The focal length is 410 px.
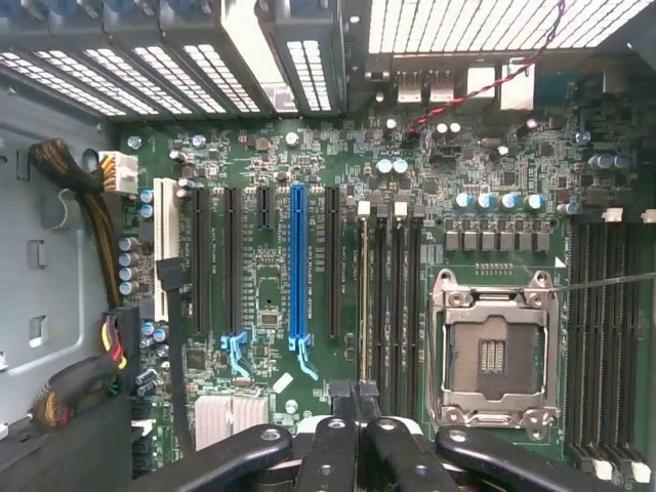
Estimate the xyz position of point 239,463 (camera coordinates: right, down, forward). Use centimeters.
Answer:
(-2.0, 4.8, 9.0)

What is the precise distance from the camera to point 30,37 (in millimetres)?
147

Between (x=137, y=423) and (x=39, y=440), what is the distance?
0.273ft

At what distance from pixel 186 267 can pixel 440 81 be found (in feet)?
0.611

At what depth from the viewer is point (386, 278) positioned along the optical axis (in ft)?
0.794

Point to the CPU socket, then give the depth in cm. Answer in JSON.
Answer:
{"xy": [497, 353], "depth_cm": 23.9}

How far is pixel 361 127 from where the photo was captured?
0.243m

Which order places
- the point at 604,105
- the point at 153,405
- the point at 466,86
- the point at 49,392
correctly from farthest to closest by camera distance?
the point at 153,405 > the point at 604,105 > the point at 466,86 > the point at 49,392

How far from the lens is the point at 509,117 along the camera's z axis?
220 mm

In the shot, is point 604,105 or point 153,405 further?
point 153,405

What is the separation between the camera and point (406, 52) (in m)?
0.204

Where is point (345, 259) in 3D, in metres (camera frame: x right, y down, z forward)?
(0.011, 0.005, 0.246)

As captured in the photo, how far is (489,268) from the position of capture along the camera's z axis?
239 mm

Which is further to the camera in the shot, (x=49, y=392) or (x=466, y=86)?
(x=466, y=86)

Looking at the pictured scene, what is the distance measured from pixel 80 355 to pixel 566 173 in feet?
0.988

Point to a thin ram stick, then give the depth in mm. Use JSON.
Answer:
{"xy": [364, 298], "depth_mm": 242}

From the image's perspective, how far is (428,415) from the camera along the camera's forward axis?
0.243m

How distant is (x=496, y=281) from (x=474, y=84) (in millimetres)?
112

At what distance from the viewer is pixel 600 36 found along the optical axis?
18.6cm
